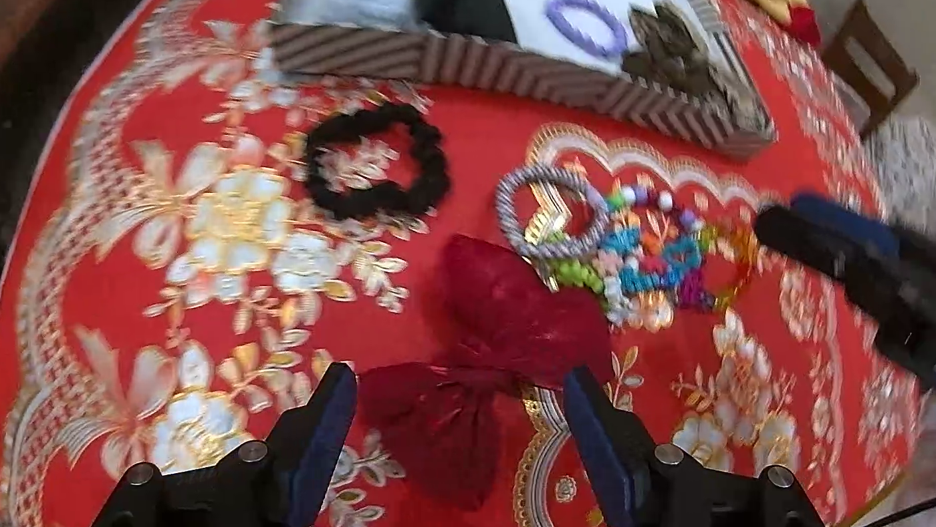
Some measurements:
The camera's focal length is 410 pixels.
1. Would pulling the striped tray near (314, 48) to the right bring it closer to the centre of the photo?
yes
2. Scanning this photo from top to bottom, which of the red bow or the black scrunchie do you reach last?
the red bow
